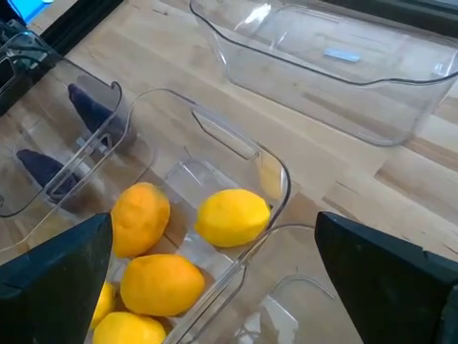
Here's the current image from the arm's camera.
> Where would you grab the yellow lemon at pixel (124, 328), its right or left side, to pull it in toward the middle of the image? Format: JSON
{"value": "right"}
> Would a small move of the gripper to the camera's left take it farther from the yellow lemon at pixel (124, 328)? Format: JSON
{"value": "no"}
